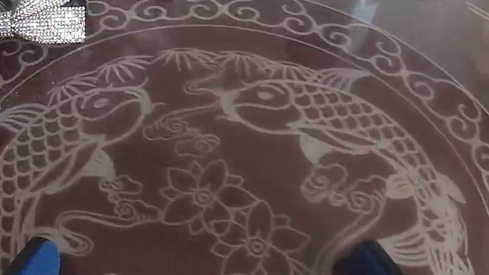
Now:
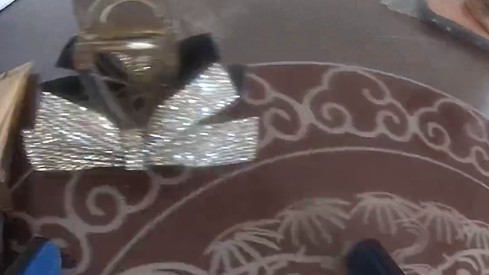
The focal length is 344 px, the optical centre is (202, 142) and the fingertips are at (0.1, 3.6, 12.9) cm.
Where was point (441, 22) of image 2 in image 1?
out of view
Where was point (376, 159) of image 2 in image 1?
[181, 31]
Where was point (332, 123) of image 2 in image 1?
[150, 16]
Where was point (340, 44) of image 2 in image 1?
out of view
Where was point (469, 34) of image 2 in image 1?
out of view
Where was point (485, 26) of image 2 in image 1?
out of view
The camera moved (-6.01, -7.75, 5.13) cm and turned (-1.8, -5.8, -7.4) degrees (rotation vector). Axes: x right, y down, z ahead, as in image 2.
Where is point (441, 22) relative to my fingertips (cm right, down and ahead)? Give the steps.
Match in image 1: out of view, so can't triangulate
Depth by eye ≈ 19.1 cm
Right of the camera ≈ 17.1 cm
Down from the camera ≈ -8.6 cm
From the fingertips = (right, down, depth) − fingertips = (17.1, -8.6, 19.1) − (0.1, 3.6, 12.9) = (17.0, -12.2, 6.2) cm
If I closed now, would that point be between the fingertips? no
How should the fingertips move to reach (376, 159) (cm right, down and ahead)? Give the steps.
Match in image 1: (181, 31)
Lens distortion: too large to triangulate
Depth by eye ≈ 13.7 cm
Right of the camera ≈ 7.6 cm
Down from the camera ≈ 0.8 cm
From the fingertips = (right, down, depth) − fingertips = (7.6, 0.8, 13.7) − (0.1, 3.6, 12.9) = (7.5, -2.8, 0.8) cm
If I closed now, would that point be between the fingertips? no
